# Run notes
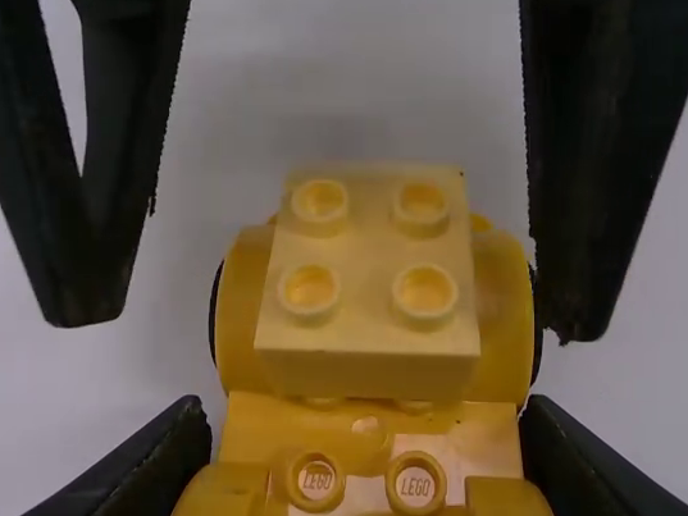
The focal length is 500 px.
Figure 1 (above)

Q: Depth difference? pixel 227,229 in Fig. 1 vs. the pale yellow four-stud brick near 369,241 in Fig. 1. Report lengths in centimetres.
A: 5.3
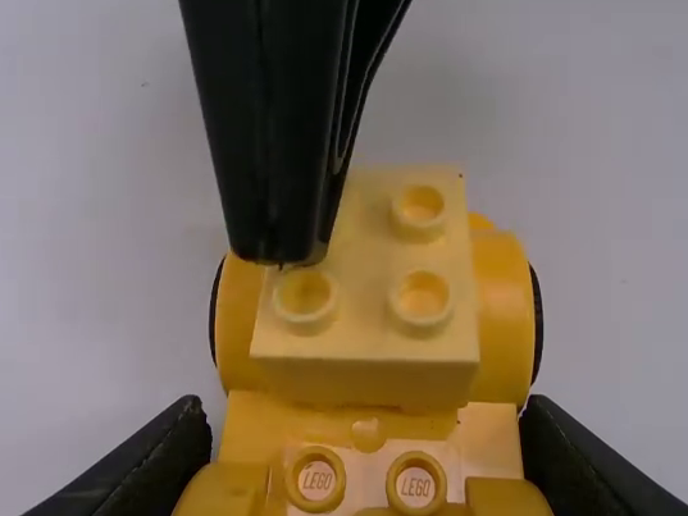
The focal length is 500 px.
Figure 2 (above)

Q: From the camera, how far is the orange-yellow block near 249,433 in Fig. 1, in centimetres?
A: 8.6
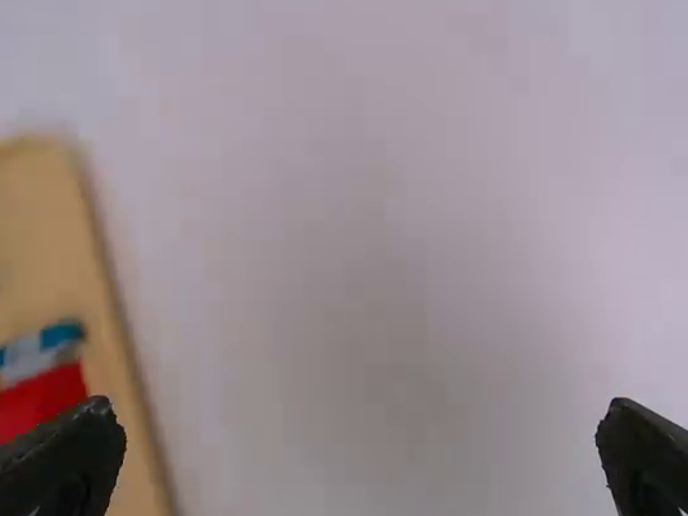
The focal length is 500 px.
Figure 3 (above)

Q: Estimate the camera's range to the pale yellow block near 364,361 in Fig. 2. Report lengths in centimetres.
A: 7.4
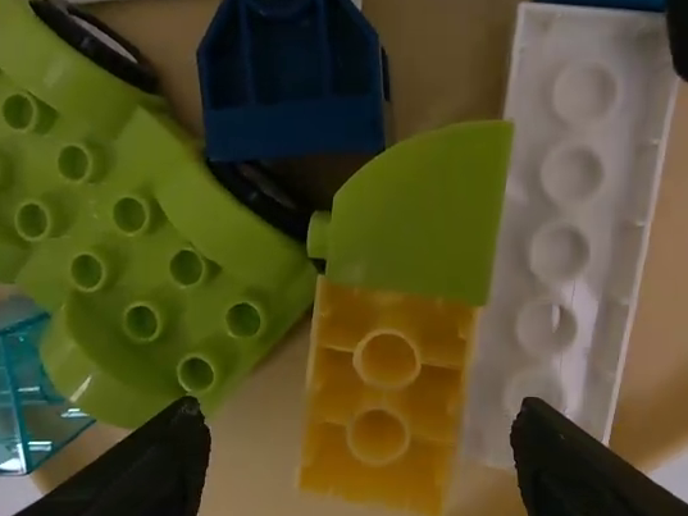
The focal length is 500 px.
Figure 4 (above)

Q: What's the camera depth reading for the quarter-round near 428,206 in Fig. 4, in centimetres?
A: 8.7
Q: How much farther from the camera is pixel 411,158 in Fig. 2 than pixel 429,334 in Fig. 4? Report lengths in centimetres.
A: 5.1
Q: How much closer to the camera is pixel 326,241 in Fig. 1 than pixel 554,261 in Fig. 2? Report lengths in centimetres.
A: 4.1
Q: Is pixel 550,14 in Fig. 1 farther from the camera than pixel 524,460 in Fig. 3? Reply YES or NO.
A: NO
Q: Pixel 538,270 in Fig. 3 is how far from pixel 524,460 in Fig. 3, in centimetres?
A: 7.1
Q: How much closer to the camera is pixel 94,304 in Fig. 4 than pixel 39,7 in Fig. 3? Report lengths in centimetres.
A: 16.1
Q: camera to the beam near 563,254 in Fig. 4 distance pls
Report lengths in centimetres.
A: 10.4
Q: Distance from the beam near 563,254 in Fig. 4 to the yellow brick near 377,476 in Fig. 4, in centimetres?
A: 5.9
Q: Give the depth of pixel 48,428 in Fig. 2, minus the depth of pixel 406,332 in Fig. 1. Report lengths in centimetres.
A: 3.6
